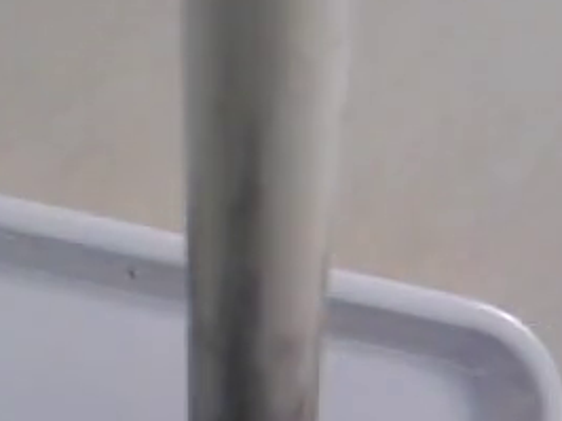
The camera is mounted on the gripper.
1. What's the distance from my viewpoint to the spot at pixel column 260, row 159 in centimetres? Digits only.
9
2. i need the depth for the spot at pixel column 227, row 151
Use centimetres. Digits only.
9
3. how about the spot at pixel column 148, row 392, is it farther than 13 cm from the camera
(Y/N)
Y
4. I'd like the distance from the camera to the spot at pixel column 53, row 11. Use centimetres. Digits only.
24
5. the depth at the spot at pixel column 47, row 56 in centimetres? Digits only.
24
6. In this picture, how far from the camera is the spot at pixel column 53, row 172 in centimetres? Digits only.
24
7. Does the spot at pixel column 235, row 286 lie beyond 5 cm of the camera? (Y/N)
Y
